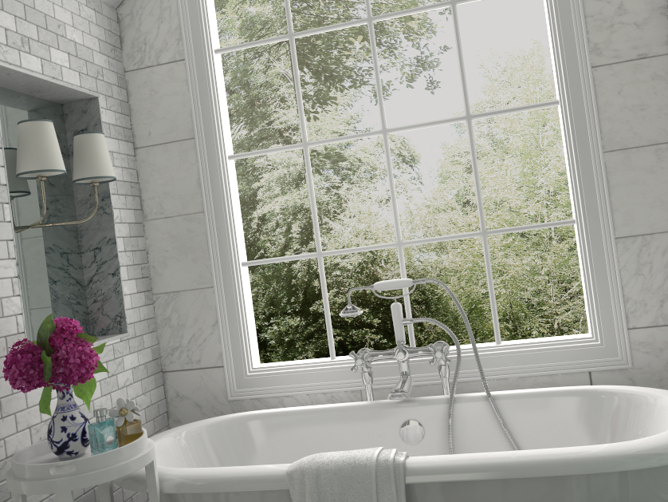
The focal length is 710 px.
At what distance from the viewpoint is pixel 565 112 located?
119 inches

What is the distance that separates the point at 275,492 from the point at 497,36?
688cm

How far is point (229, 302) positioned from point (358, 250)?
67cm

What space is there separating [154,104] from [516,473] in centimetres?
242

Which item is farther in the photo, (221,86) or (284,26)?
(284,26)

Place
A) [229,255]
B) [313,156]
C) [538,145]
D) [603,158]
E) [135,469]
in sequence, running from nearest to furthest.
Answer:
[135,469]
[603,158]
[229,255]
[538,145]
[313,156]

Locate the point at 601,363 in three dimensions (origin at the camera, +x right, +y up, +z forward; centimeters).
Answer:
(114, -48, 302)

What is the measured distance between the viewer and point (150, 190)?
137 inches

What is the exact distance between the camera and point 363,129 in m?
8.39

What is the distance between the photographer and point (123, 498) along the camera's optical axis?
9.96 ft

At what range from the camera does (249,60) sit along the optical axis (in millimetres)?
8680

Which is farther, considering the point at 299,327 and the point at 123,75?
the point at 299,327

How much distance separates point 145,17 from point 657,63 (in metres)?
2.36

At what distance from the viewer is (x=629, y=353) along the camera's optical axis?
299cm

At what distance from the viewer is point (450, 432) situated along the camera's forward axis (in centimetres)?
285

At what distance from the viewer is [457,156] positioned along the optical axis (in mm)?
8140

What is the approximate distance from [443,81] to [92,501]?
649 cm

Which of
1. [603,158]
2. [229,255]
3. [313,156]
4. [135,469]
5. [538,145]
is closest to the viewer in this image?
[135,469]

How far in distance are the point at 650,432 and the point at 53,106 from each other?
2807 mm

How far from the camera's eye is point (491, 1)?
8.00 m

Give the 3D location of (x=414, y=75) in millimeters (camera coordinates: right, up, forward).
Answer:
(945, 2051, 8227)

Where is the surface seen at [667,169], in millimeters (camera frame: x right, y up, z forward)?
(1384, 338, 2937)

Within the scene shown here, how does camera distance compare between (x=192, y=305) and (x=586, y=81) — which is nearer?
(x=586, y=81)
